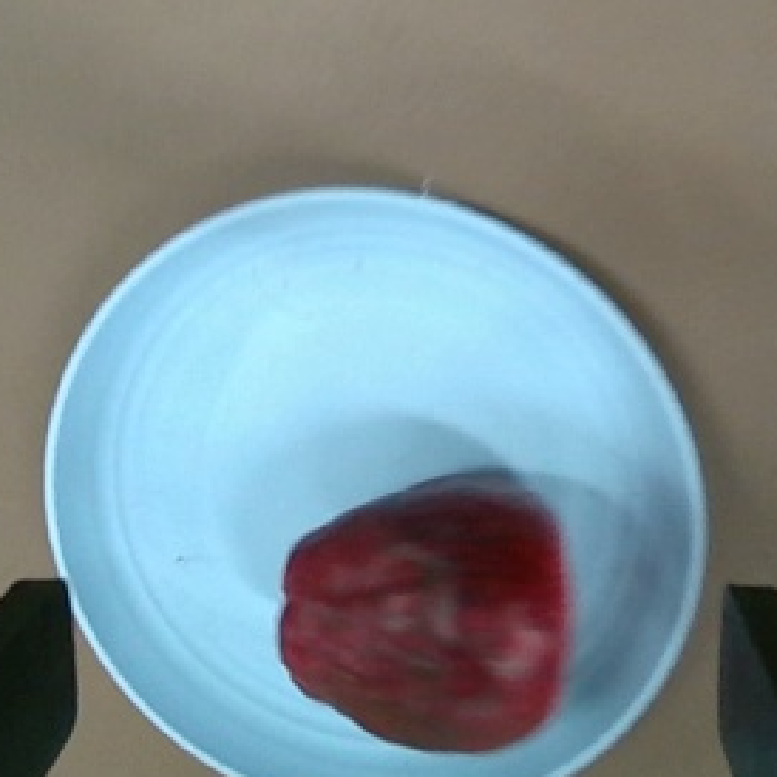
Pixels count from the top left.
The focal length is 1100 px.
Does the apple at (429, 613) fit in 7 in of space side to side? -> Yep
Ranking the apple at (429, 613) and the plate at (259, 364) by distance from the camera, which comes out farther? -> The plate
